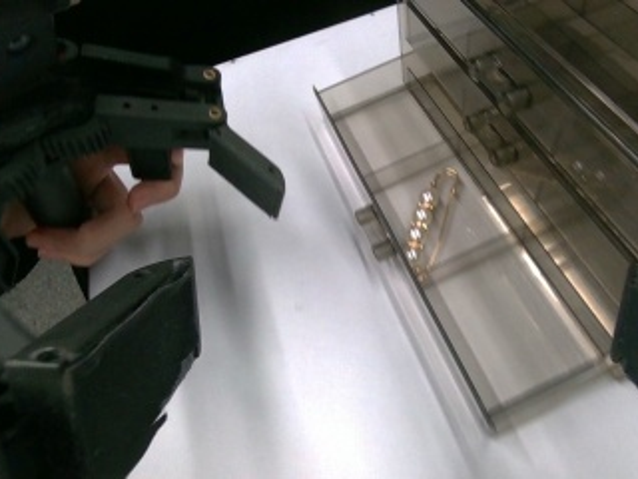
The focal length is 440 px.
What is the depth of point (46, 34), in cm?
15.7
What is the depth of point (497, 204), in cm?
25.4
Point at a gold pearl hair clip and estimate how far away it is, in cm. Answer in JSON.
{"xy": [433, 206], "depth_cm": 26.4}
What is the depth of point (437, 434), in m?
0.199
